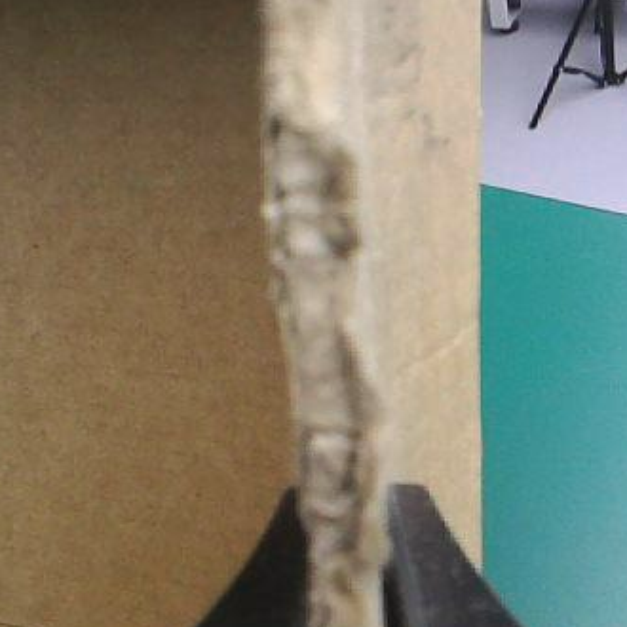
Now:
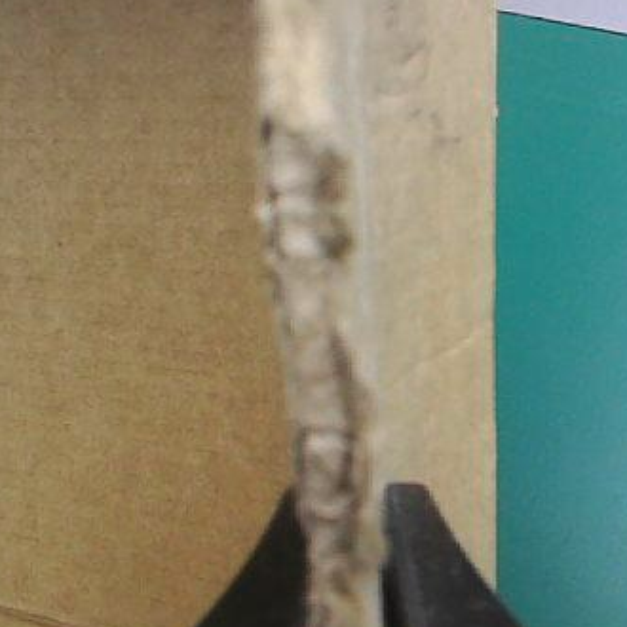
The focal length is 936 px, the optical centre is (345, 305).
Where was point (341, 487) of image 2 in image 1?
moved
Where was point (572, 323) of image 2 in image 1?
[563, 400]
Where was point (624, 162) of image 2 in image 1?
[591, 292]
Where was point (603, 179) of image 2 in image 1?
[577, 303]
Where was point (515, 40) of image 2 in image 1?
[506, 209]
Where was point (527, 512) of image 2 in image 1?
[539, 529]
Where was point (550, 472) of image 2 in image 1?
[554, 501]
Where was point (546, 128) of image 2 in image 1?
[533, 268]
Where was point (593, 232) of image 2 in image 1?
[573, 339]
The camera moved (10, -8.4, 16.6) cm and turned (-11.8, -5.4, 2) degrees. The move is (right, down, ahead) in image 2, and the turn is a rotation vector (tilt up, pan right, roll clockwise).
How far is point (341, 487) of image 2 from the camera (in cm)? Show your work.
In image 1: it moved, so can't triangulate
Depth by eye ≈ 9.6 cm
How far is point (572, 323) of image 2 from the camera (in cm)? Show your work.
In image 1: (563, 400)
Lens distortion: small
Corrected for the turn = (563, 400) rotated by (11.8, 5.4, -2) degrees = (659, 197)
Parallax in y = 197 − 323 = -126 px
Pixels from centre = 197 − 305 = -108 px
Depth = (focal length × move down − pixels from centre × move ahead) ÷ parallax = (936 × (-8.4) − (-108) × 16.6) ÷ (-126) = (-7862.4 − (-1792.8)) ÷ (-126) = -6069.6 ÷ (-126) = 48.2 cm
